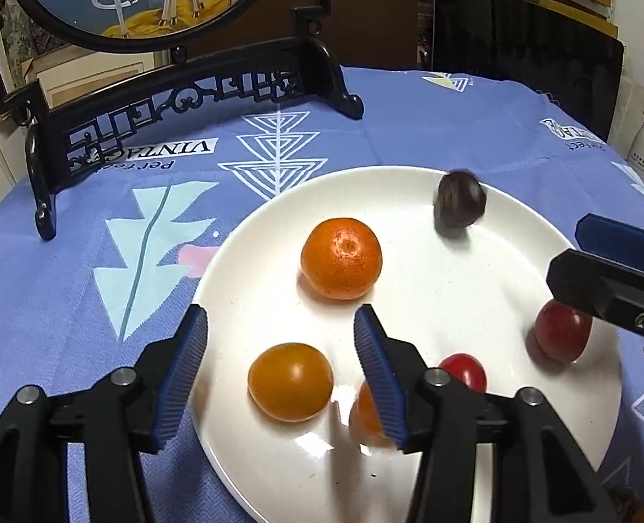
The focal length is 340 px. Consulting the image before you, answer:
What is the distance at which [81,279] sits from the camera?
211mm

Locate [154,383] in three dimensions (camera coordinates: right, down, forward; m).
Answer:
(-0.042, 0.033, 0.076)

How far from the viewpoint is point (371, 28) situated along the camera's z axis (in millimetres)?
888

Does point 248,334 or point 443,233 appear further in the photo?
point 443,233

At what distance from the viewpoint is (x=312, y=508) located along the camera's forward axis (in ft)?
0.383

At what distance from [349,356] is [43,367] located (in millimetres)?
198

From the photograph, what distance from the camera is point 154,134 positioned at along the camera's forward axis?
1.073 ft

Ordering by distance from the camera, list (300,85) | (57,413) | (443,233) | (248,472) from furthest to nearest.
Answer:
(300,85), (443,233), (248,472), (57,413)

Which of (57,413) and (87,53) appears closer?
(57,413)

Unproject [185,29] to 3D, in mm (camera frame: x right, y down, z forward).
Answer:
(-134, -235, 262)

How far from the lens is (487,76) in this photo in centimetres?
92.7

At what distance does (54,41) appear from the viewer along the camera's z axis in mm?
781

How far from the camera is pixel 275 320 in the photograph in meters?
0.187

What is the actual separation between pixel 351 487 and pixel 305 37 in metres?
0.444

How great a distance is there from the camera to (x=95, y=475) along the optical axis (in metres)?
0.043

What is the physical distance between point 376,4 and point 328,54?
0.750 meters

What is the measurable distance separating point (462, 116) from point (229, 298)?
0.393 m
